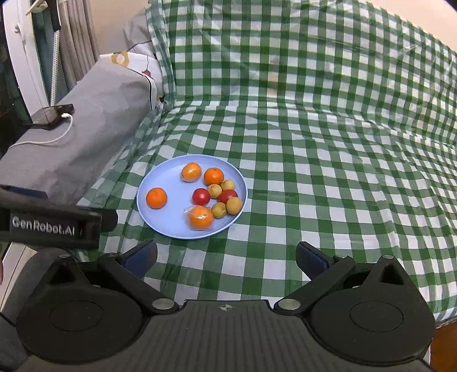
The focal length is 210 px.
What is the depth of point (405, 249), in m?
0.29
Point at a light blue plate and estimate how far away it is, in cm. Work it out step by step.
Pixel: (168, 220)
Opposite edges: (136, 197), (246, 197)
Size in the image = 246 - 136 = 110 px
Real size ≈ 19.4 cm
Depth = focal length × real size / size in the image = 210 × 19.4 / 110 = 37.0 cm
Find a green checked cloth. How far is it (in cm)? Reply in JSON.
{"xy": [330, 104], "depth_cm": 60.6}
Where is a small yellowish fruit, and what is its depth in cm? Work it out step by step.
Pixel: (234, 203)
Opposite edges: (229, 213), (237, 197)
Size in the image = √((237 - 229)² + (213 - 197)²) = 18 px
Real size ≈ 2.8 cm
Depth = focal length × real size / size in the image = 210 × 2.8 / 18 = 32.7 cm
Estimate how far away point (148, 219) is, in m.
0.34
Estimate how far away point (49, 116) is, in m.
0.30
